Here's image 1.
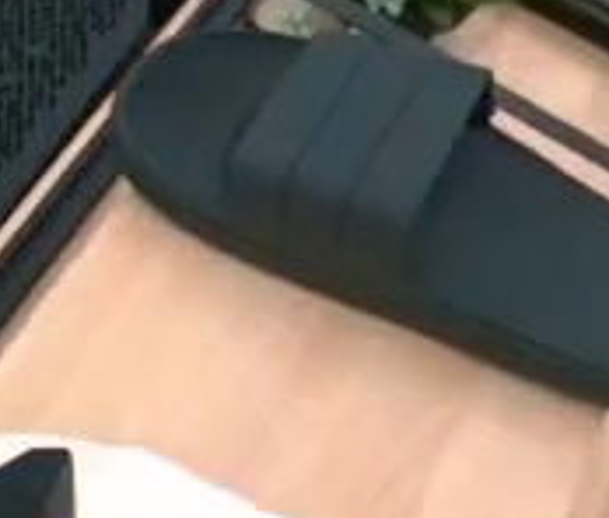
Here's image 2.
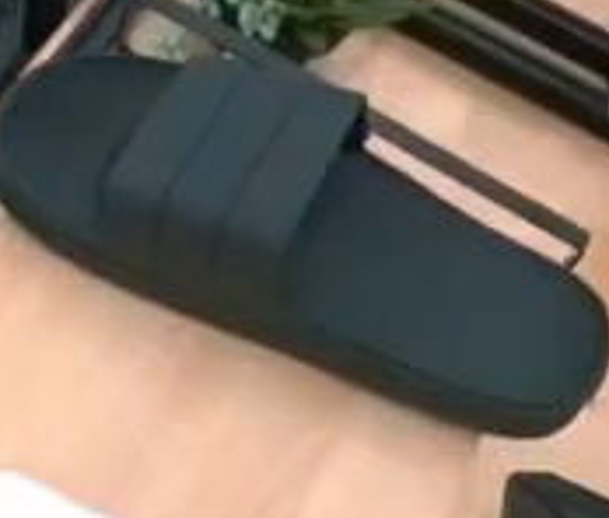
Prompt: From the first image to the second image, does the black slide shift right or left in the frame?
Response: left

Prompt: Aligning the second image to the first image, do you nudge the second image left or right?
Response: right

